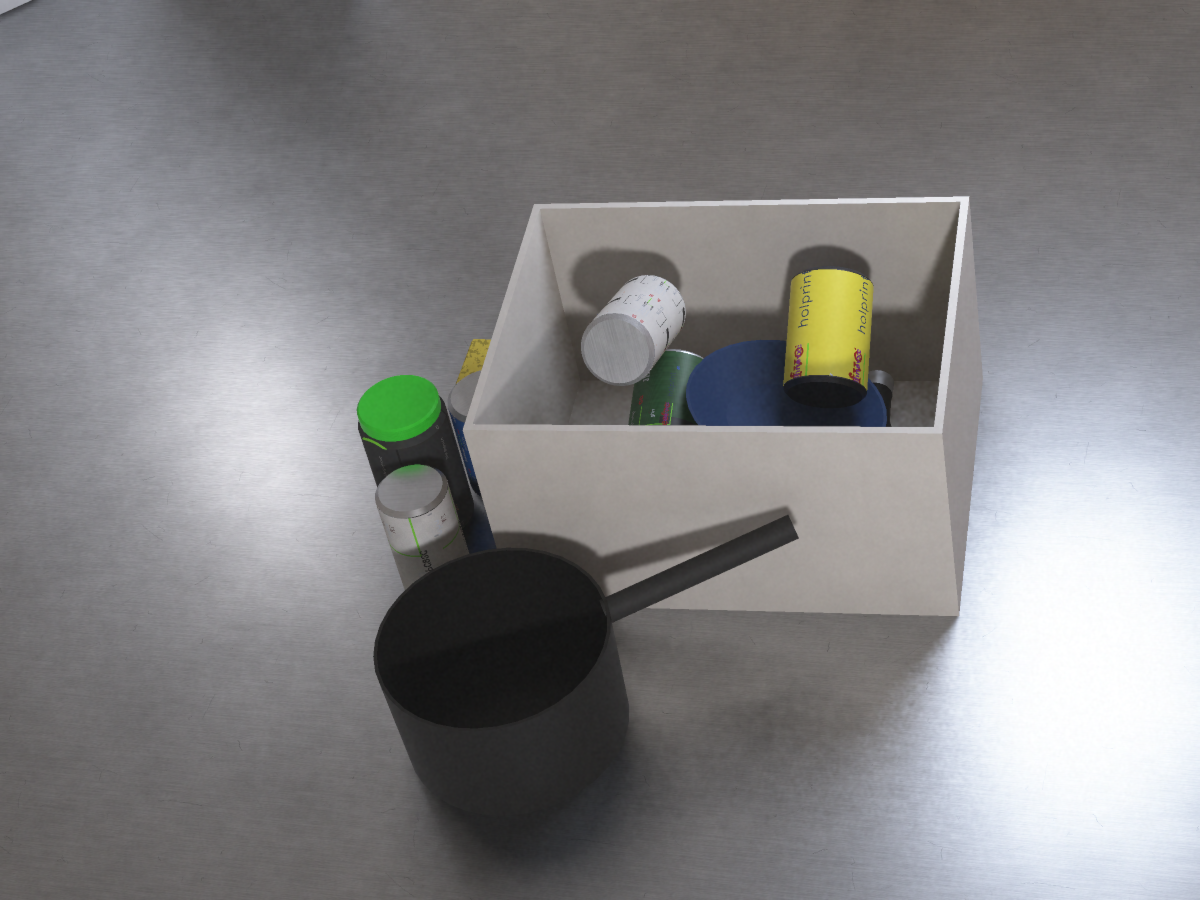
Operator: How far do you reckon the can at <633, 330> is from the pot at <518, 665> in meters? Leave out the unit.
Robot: 0.31
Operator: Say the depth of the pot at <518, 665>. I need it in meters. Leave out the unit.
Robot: 2.06
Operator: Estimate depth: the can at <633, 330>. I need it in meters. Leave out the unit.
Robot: 2.01
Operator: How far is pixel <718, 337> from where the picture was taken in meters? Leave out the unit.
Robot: 2.24
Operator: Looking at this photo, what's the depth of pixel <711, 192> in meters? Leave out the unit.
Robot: 2.50
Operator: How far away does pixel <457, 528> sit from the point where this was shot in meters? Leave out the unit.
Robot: 2.10
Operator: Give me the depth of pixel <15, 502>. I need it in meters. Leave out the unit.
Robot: 2.33
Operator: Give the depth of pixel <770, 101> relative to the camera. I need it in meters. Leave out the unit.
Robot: 2.60
